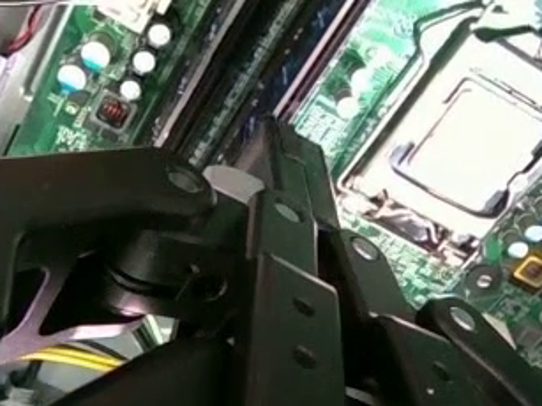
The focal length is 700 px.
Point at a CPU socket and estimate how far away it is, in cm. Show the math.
Position in the image: (481, 119)
Endpoints: (380, 223), (533, 57)
Size in the image = √((533 − 380)² + (223 − 57)²) = 226 px
True size ≈ 6.6 cm
Depth = focal length × true size ÷ size in the image = 700 × 6.6 ÷ 226 = 20.4 cm
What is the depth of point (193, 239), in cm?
11.1
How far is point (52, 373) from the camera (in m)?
0.28
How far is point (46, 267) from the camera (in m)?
0.10
